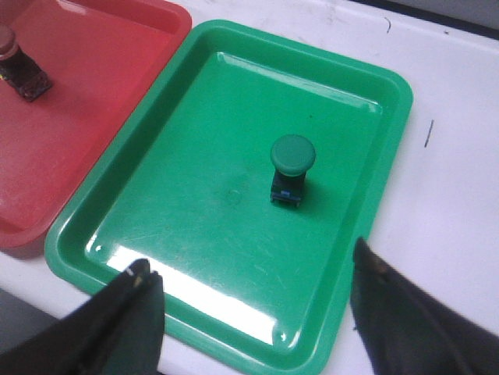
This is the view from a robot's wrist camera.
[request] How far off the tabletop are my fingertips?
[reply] 23.1 centimeters
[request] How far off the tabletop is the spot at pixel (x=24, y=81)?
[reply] 2.8 centimeters
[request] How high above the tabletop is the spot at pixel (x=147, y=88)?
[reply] 2.8 centimeters
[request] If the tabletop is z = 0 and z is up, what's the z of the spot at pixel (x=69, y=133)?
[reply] 0.0 centimeters
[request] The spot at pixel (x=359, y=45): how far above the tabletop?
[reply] 0.0 centimeters
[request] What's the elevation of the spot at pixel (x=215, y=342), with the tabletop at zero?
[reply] 2.2 centimeters
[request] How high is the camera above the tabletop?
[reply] 34.9 centimeters
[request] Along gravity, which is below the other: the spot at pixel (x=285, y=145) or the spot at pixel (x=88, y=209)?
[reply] the spot at pixel (x=88, y=209)
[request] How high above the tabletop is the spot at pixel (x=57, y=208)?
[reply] 3.0 centimeters
